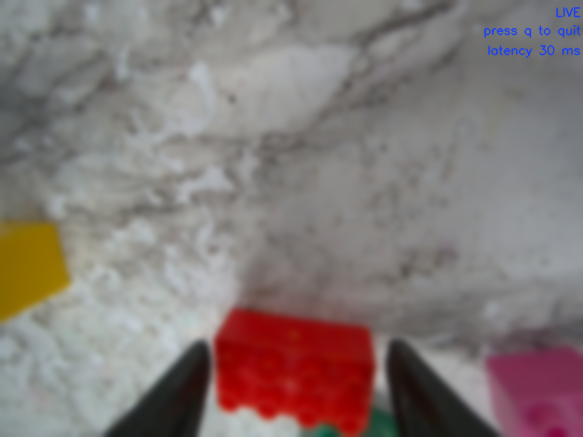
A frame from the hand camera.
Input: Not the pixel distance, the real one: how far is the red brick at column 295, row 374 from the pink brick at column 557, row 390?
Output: Around 9.1 cm.
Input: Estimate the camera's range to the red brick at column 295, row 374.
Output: About 9.6 cm.
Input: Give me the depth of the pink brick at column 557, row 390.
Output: Roughly 8.4 cm.
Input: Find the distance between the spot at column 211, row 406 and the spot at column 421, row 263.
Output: Just about 12.9 cm.
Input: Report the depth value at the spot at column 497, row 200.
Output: That's 8.8 cm.
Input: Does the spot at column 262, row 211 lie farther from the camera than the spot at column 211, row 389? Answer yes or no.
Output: no
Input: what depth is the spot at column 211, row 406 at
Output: It's about 13.4 cm away.
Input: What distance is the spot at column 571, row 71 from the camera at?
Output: Depth: 7.6 cm.
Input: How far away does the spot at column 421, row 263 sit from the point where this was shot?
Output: 9.7 cm, roughly.
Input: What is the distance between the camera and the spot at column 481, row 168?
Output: It's about 8.6 cm away.
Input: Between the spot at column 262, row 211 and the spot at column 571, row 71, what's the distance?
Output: It comes to 11.0 cm.
